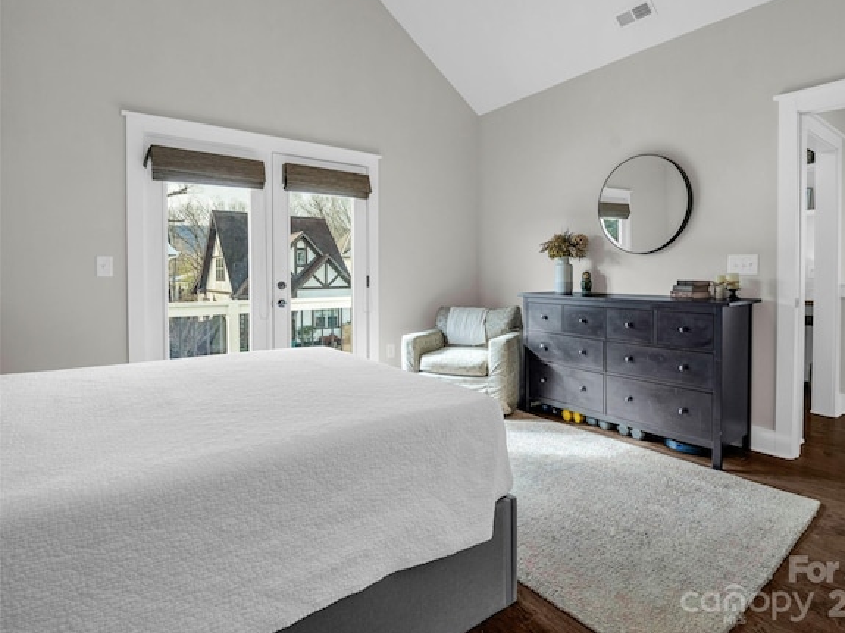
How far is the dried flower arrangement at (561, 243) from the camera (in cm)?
401.6
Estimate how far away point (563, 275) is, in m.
3.967
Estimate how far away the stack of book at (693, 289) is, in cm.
313.4
